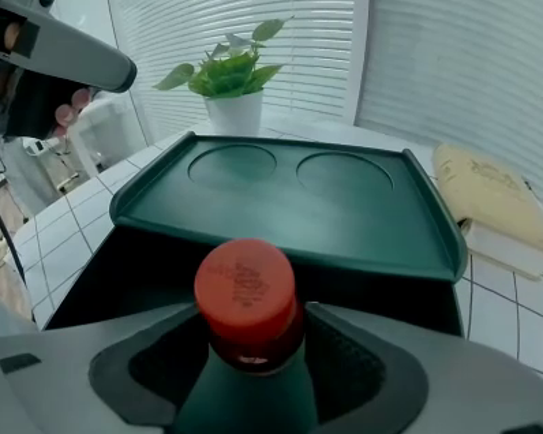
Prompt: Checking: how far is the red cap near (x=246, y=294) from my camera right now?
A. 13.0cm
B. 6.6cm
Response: B.

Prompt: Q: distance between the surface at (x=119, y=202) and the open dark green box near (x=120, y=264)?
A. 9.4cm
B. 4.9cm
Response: B.

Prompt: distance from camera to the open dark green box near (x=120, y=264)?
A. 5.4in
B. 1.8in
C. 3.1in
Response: A.

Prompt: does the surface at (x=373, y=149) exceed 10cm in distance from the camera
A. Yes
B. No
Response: A.

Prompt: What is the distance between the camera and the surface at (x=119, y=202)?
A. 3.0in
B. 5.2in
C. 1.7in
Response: B.

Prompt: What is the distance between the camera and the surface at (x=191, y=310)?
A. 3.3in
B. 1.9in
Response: A.

